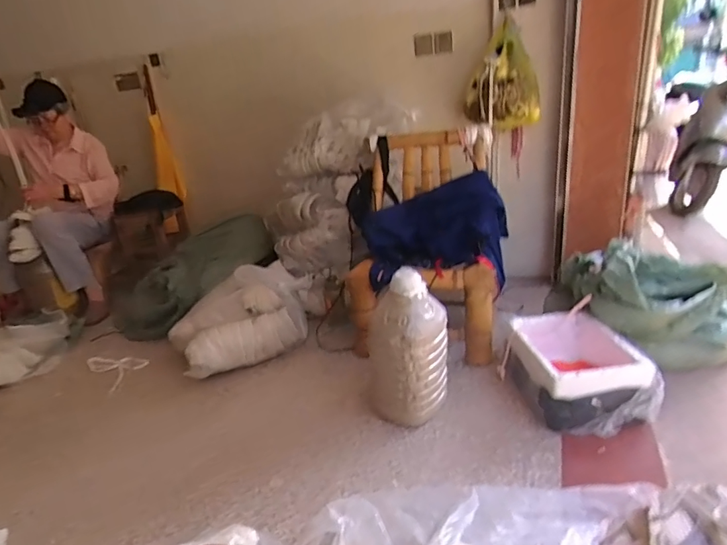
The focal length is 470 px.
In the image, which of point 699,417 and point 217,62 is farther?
point 217,62

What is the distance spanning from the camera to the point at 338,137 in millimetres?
1759

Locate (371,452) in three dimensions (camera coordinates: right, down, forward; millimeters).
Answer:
(21, 442, 1144)

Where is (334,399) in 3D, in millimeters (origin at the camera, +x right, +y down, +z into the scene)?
(-86, 372, 1360)

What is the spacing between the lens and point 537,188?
186.2 centimetres

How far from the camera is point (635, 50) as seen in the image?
1609mm

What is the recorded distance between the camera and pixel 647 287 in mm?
1471

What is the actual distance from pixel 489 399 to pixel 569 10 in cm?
128.4

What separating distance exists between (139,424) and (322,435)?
56.5cm

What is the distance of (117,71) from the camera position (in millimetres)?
2489

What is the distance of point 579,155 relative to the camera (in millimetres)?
1991

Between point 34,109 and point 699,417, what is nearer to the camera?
point 699,417

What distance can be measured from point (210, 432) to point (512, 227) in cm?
140.7

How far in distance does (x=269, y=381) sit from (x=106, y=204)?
4.252 feet

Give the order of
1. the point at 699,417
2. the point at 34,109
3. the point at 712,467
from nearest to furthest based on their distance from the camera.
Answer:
the point at 712,467 → the point at 699,417 → the point at 34,109

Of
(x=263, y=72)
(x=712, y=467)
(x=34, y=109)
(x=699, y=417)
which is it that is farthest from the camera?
(x=263, y=72)

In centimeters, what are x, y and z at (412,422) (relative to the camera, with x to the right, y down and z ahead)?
(13.0, 39.7, 122.5)

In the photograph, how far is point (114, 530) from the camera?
1001mm

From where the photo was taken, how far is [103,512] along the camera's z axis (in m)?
1.043

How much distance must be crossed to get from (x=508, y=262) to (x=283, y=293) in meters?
0.992

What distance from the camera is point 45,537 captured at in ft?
3.239

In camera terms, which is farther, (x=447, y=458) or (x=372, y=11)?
(x=372, y=11)

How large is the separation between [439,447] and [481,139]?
984 millimetres
